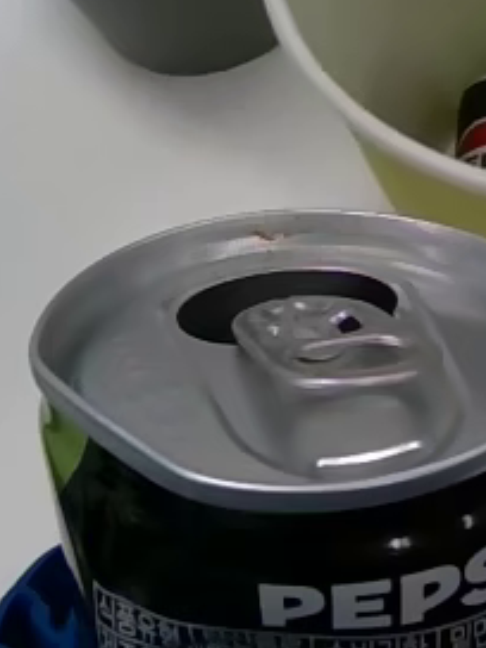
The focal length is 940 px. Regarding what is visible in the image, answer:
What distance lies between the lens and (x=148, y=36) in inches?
20.45

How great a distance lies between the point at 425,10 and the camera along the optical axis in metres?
0.398

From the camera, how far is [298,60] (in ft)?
0.855

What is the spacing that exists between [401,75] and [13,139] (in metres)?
0.264

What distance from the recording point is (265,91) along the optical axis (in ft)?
1.747

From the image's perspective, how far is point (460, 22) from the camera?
0.419 metres

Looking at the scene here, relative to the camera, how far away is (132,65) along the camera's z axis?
1.857ft

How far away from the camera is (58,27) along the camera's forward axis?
59.3 cm

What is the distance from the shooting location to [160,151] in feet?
1.766

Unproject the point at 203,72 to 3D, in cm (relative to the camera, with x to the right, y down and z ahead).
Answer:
(-2.3, -14.9, 54.7)

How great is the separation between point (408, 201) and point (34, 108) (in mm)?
354

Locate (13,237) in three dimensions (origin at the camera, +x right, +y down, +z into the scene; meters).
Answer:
(-0.131, -0.051, 0.547)

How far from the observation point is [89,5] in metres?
0.514

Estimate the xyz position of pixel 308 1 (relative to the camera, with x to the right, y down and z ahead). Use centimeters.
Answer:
(2.2, -10.8, 30.4)
